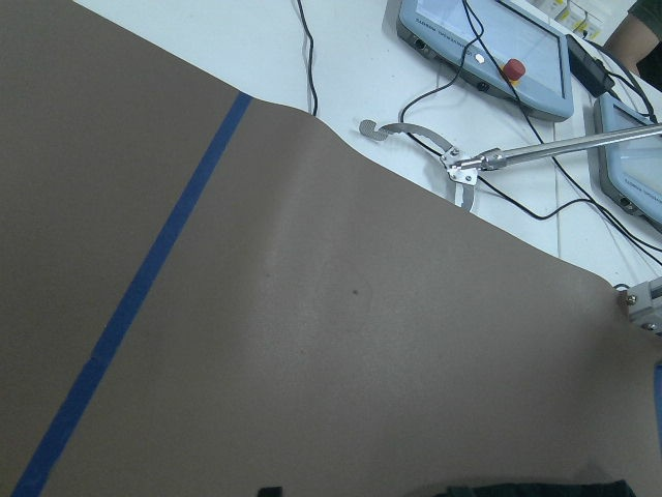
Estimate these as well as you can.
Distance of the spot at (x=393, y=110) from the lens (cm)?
58.7 cm.
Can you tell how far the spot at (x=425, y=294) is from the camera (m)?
0.338 m.
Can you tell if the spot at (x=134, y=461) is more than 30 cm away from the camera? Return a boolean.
False
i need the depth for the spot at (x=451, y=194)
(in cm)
55.9 cm.
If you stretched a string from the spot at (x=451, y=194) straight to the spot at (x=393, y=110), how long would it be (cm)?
12.7 cm.
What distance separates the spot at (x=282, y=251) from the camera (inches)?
12.0 in.
